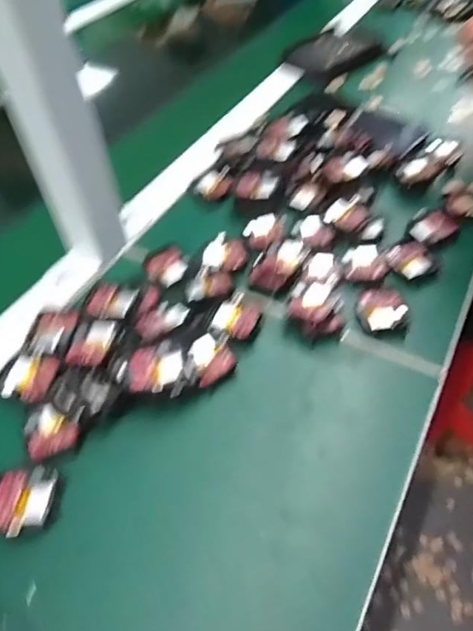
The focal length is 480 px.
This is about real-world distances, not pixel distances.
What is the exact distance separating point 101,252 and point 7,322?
0.100 metres

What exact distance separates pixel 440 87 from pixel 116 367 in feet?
1.840

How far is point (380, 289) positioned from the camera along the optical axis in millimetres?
409

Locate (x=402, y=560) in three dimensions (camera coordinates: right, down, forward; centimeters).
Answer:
(32.2, 47.5, 92.8)

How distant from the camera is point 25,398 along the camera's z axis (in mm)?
349

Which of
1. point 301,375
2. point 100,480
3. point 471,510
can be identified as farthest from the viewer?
point 471,510

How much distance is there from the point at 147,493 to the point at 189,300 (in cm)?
15.4

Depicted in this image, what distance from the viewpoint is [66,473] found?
1.027 feet

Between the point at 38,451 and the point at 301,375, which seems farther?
the point at 301,375

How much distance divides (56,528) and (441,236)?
396 mm

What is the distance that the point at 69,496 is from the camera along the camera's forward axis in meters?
0.307

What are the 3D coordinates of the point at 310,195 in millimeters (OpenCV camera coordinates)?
(76, -122, 487)

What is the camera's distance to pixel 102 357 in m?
0.356

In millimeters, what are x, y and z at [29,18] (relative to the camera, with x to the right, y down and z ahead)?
(-130, -186, 301)

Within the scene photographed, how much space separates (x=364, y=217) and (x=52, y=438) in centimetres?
33.2

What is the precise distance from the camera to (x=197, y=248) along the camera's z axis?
44.6 centimetres

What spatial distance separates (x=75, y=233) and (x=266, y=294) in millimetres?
180

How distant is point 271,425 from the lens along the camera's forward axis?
35.2 cm

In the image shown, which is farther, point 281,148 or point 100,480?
point 281,148

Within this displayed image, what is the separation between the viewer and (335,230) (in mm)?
451

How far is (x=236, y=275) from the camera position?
0.424m

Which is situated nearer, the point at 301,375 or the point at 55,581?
the point at 55,581

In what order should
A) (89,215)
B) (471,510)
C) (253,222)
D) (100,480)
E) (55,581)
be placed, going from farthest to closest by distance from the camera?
(471,510) > (253,222) > (89,215) > (100,480) > (55,581)
